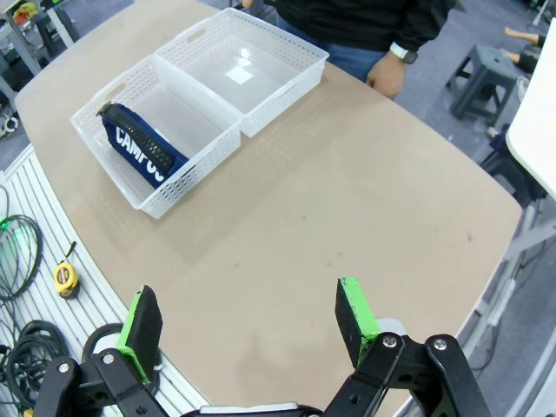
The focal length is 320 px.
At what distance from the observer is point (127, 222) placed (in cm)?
55.5

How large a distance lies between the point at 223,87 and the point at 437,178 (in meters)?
0.45

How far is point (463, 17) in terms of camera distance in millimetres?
1885

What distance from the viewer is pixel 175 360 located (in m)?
0.46

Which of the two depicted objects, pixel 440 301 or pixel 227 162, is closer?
pixel 440 301

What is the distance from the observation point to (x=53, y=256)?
1.862 ft

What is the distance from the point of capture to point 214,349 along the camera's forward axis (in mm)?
454

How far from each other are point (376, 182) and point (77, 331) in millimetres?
617

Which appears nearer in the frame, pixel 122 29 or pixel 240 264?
pixel 240 264

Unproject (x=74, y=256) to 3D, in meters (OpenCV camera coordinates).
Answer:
(-0.413, 0.081, 0.569)

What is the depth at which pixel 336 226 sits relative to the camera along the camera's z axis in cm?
49.3

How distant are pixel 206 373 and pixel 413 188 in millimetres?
442

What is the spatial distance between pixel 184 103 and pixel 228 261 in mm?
328

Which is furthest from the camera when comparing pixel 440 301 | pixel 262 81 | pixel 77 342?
pixel 262 81

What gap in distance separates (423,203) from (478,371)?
1.06 metres

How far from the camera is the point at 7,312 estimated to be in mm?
505

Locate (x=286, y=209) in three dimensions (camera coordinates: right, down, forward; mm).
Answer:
(23, -14, 531)

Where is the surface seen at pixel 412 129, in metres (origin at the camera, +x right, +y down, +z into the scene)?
(0.259, -0.163, 0.534)

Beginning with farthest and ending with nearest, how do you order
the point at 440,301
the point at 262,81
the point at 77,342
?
the point at 262,81
the point at 77,342
the point at 440,301

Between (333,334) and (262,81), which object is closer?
(333,334)

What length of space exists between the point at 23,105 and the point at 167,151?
0.59 metres

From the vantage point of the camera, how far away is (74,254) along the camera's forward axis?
57.0cm

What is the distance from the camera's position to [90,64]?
0.67m
